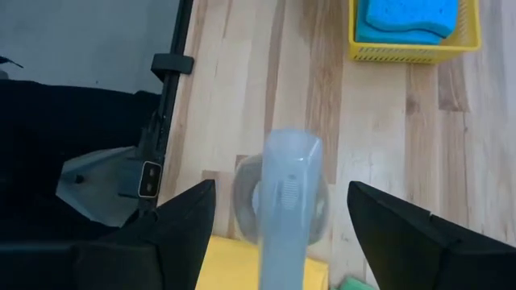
When the blue sponge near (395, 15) is dragged toward the photo's centre, which side of it trails, right or left?
Answer:
Right.
Would nudging the camera rightward bring the blue sponge closer to the middle of the view?
Answer:
Yes.
Compared with panning left, does panning the camera right carry more or less chance of the yellow basket near (463, 41) blocking the middle of the view?
Answer:
More.
